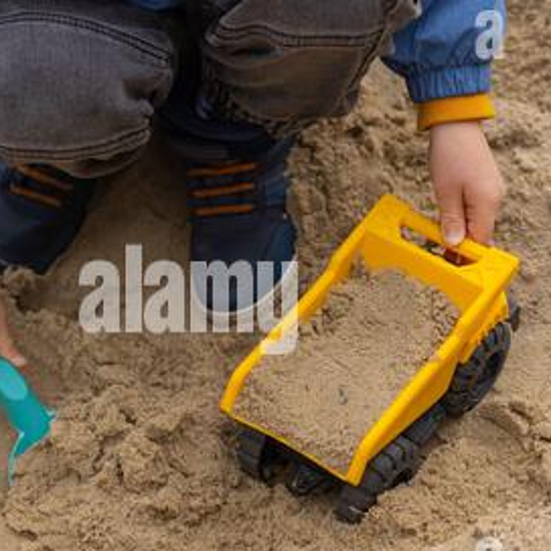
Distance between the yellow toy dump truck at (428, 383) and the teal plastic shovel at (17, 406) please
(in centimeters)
About 29.3 centimeters.

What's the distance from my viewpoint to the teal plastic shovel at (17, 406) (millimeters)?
About 1294 millimeters.

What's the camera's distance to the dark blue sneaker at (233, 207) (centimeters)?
About 140.8 centimeters.

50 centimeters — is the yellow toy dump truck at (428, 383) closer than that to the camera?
No.

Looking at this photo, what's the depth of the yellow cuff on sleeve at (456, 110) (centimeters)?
About 130.2 centimeters.

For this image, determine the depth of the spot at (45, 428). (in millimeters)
About 1300 millimeters.

